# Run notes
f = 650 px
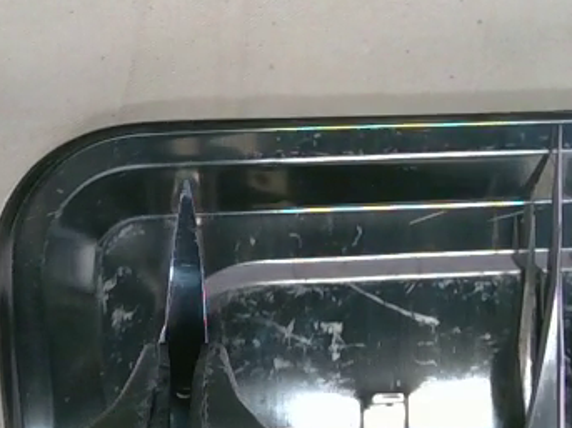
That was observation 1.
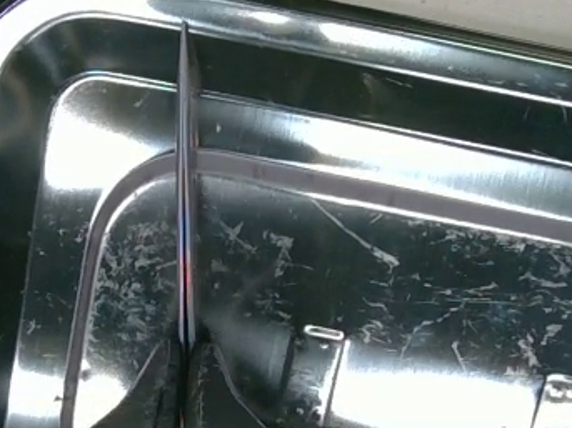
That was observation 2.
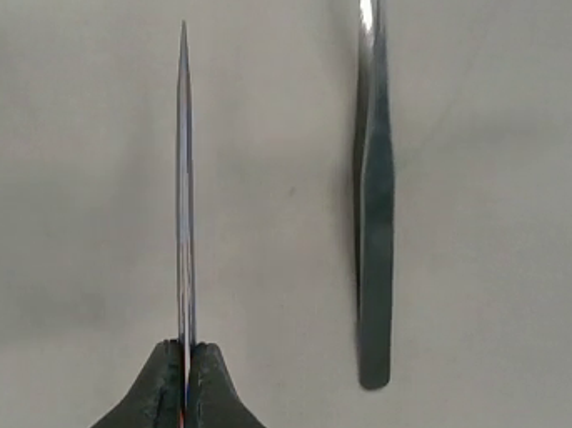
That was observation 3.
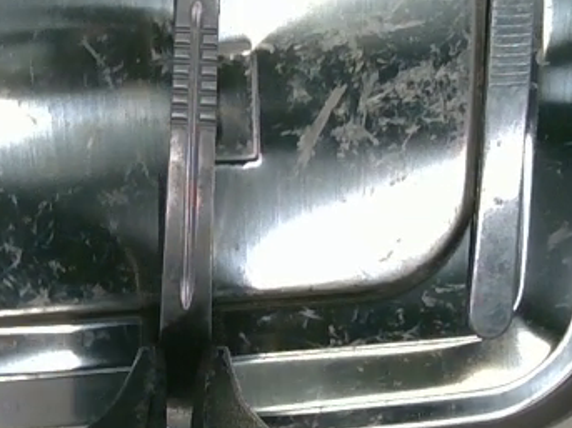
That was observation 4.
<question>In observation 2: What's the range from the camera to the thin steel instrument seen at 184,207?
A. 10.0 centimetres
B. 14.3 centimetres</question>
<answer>B.</answer>
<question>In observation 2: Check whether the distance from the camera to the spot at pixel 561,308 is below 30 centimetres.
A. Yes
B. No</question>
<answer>A.</answer>
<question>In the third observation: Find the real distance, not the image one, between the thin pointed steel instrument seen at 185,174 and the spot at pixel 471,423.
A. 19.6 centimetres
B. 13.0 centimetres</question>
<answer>B.</answer>
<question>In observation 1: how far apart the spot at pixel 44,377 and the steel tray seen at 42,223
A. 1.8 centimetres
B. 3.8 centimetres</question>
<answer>B.</answer>
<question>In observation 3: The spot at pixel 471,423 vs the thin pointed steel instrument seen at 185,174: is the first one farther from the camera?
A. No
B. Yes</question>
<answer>B.</answer>
